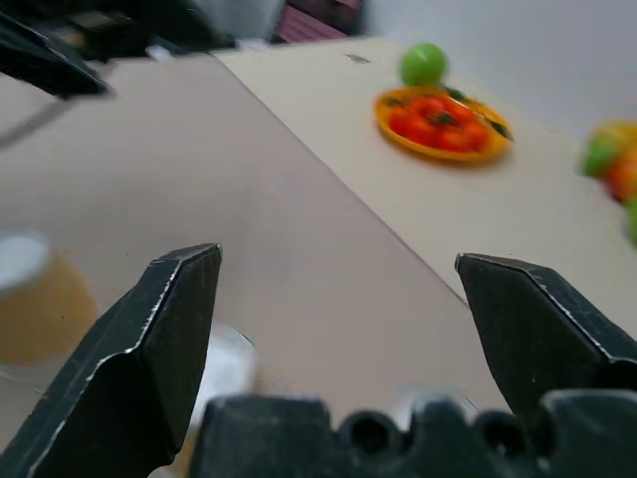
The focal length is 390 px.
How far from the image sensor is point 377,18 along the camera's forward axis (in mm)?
876

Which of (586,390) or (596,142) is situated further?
(596,142)

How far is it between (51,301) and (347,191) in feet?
0.99

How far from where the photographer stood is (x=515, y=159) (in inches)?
21.21

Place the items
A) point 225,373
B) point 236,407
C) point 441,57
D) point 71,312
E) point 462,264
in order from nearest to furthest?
point 236,407 < point 462,264 < point 225,373 < point 71,312 < point 441,57

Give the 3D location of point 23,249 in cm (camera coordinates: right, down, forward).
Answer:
(-16.9, 0.8, 22.8)

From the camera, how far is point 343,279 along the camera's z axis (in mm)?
346

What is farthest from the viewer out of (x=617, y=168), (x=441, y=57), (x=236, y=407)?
(x=441, y=57)

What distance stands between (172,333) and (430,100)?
0.58 m

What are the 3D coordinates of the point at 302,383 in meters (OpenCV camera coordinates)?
(-0.007, 0.102, 0.272)

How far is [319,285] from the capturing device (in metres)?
0.34

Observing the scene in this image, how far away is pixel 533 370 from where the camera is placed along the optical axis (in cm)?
7.1

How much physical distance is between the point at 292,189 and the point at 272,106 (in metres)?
0.21

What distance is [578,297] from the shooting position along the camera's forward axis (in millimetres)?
68

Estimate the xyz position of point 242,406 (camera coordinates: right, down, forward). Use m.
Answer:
(-0.009, 0.022, 0.051)

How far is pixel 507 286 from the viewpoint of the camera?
0.262 feet

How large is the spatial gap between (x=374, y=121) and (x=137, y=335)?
56.1 centimetres

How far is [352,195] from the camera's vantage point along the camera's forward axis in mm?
439

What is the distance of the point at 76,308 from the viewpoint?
24.1 cm

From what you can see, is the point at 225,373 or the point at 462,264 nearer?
the point at 462,264

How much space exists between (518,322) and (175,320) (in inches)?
2.53

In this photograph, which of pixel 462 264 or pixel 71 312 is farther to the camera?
pixel 71 312

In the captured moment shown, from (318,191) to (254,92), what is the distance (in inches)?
10.38
